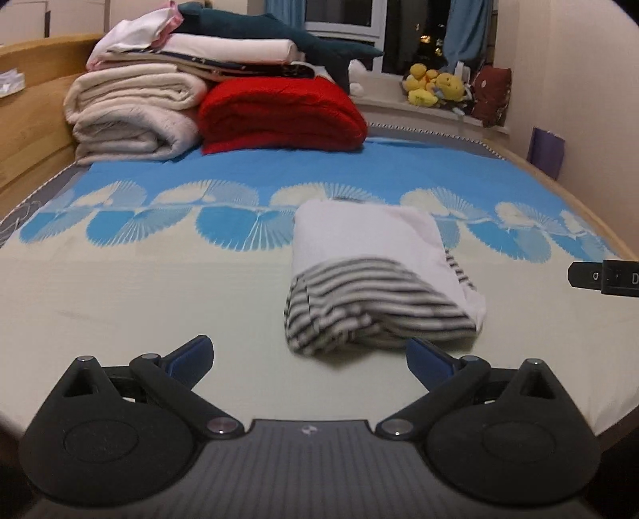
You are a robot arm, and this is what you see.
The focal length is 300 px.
**Check which of the point at (161,295) and the red blanket near (279,116) is farther from the camera. Use a full sentence.**
For the point at (161,295) versus the red blanket near (279,116), the deeper object is the red blanket near (279,116).

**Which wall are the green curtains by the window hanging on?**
The curtains by the window are blue, not green, and they hang on the back wall.

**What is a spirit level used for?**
A spirit level is used to check whether a surface is perfectly horizontal or vertical.

**what depth is the bed sheet near (159,295) at
A rough figure will do. Use a full sentence.**
Along the camera's viewing axis, the bed sheet near (159,295) is 0.41m out.

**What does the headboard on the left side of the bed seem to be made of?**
Light-coloured wood

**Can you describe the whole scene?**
A gripper reaches over a bed covered with a cream and blue sheet that has a fan-like pattern. A folded white cloth with dark stripes lies in the middle, and folded bedding is stacked at the back left. Behind the bed is a window with curtains, and yellow plush toys sit near the sill.

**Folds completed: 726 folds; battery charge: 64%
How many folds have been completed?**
726 folds have been completed.

